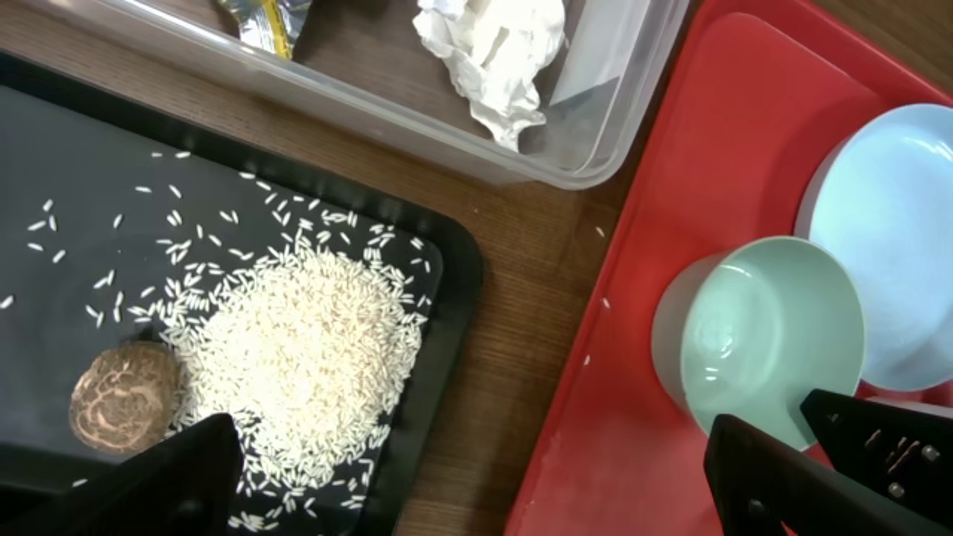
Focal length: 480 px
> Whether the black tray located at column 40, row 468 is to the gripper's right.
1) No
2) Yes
1
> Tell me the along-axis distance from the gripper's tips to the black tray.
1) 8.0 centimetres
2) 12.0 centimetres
1
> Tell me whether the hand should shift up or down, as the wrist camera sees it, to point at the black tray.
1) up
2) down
2
